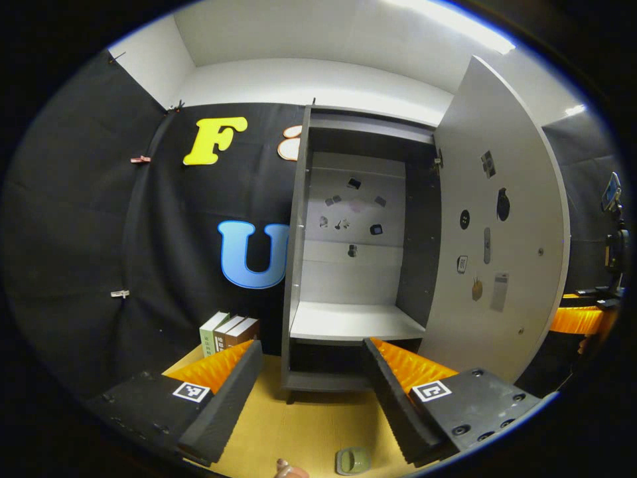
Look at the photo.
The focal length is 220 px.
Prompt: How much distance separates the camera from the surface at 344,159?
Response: 0.75 m

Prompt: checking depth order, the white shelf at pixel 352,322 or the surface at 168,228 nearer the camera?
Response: The white shelf at pixel 352,322

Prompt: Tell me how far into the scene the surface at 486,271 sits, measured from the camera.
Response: 0.29 m

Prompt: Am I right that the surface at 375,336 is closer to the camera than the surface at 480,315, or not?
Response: Nope

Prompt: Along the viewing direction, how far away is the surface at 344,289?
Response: 0.74 m

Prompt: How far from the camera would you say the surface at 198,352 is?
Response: 0.64 m

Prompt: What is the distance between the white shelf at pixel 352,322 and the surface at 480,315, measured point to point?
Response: 0.35 m

